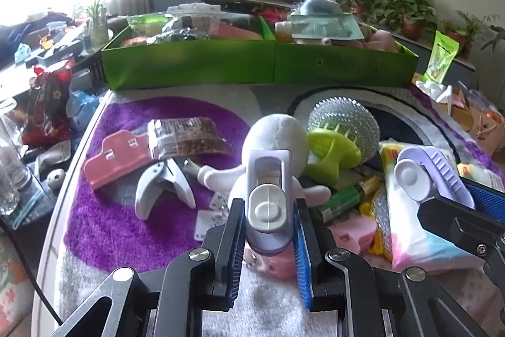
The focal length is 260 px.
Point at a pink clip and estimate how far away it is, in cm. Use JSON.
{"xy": [119, 156], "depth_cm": 22.6}
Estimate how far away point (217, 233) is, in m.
0.094
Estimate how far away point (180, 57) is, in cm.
33.9
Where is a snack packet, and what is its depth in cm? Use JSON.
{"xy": [189, 134], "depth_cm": 25.4}
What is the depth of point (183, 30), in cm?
33.6
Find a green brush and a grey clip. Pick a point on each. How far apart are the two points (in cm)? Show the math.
Green brush: at (330, 147), depth ≈ 22.5 cm
Grey clip: at (164, 184), depth ≈ 21.4 cm
Offset across the image ≈ 15.3 cm
Depth offset = 22.5 - 21.4 = 1.1 cm
Total distance = √(offset across the image² + depth offset²) = √(15.3² + 1.1²) = 15.3 cm
